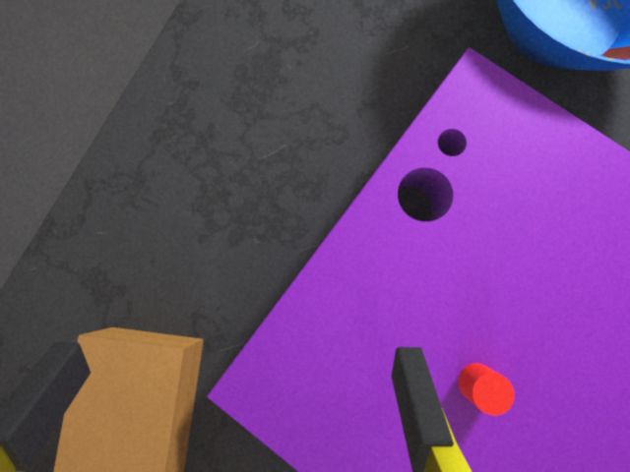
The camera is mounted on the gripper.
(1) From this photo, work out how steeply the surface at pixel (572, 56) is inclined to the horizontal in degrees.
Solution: 67
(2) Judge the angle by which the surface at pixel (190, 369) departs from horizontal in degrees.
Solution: 90
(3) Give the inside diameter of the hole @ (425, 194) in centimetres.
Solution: 2.7
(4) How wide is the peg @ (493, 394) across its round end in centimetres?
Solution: 1.7
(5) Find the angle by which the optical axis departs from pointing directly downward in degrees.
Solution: 7
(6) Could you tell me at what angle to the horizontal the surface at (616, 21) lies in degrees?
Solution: 1
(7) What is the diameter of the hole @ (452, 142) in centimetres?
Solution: 1.4
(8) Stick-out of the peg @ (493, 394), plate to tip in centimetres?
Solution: 1.7
